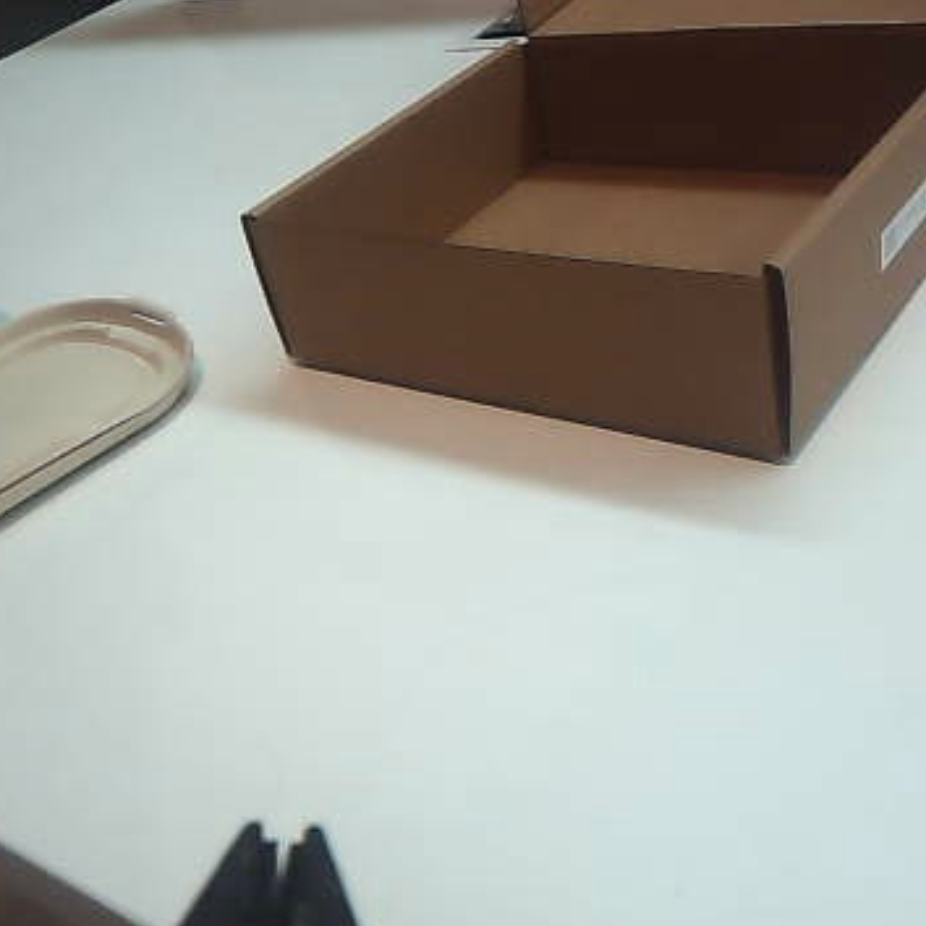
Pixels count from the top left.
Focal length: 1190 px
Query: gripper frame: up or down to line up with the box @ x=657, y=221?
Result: down
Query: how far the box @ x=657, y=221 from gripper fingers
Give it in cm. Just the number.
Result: 41.4
